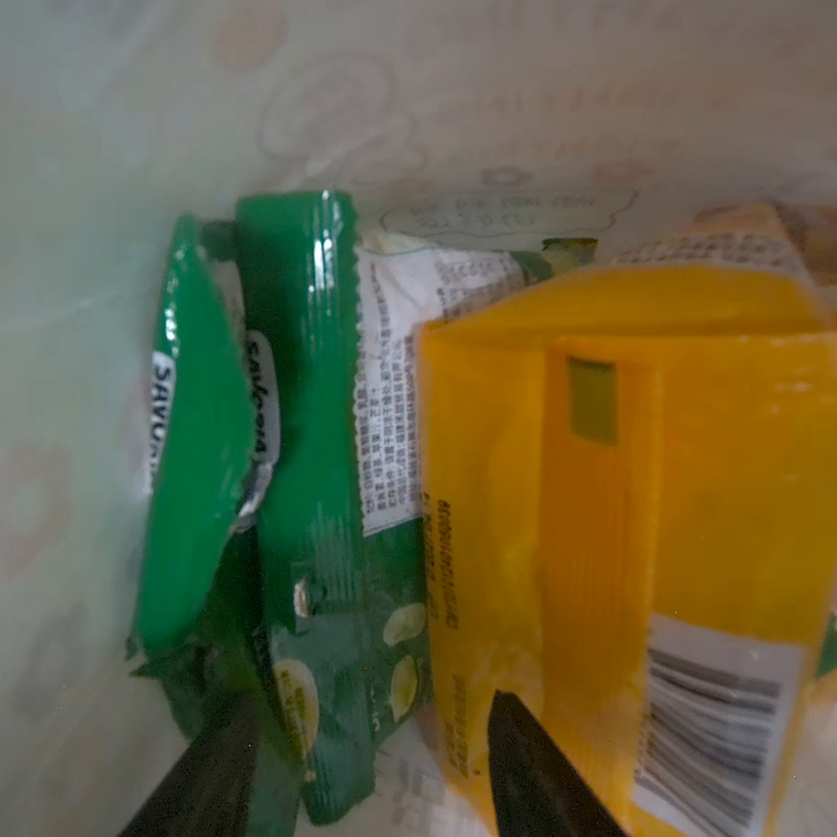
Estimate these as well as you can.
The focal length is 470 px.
Which side edge, right or left, could the yellow packet located at (701,471) reach only after the longer sideways trip?
=> Left.
Which of the two gets the larger horizontal pixel coordinate, the green packet located at (310,471) or the yellow packet located at (701,471)?
=> The yellow packet.
